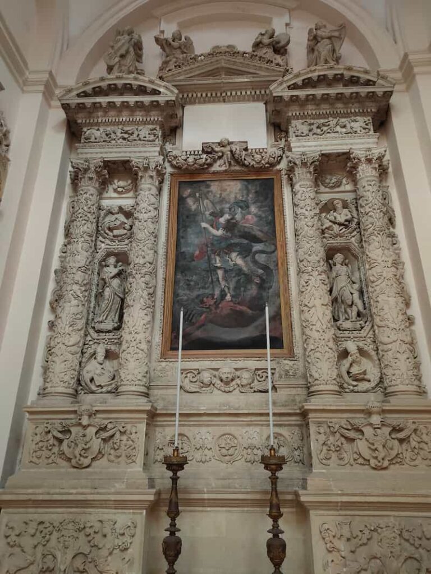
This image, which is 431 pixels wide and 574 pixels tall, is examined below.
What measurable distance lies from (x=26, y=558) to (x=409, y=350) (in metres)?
5.21

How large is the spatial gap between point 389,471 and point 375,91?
5779mm

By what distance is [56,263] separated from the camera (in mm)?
7254

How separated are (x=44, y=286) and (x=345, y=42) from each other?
734 cm

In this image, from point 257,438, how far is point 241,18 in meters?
8.38

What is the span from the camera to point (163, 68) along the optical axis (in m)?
8.55

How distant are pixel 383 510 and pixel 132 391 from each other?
3.28 meters

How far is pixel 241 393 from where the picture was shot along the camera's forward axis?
615 centimetres

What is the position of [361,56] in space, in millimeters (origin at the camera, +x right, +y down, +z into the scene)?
(2822, -4446, 8727)

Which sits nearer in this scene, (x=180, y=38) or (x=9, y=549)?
(x=9, y=549)

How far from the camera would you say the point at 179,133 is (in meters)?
8.23

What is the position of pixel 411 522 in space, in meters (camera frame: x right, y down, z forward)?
(2.11, 2.55, 4.89)

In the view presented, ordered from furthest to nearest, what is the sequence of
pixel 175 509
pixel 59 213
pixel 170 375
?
pixel 59 213 → pixel 170 375 → pixel 175 509

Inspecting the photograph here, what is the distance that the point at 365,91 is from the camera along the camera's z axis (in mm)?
7395

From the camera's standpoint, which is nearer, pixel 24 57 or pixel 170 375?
pixel 170 375

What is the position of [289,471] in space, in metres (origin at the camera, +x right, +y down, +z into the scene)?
(0.92, 2.31, 5.65)

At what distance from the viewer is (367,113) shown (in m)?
7.60

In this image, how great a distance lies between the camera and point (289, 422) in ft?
19.4

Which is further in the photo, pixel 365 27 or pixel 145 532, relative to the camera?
pixel 365 27

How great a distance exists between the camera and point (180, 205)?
24.9ft

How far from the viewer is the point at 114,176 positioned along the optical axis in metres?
7.93

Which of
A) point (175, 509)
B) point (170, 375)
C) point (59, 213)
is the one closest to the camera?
point (175, 509)

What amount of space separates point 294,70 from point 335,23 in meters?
1.45
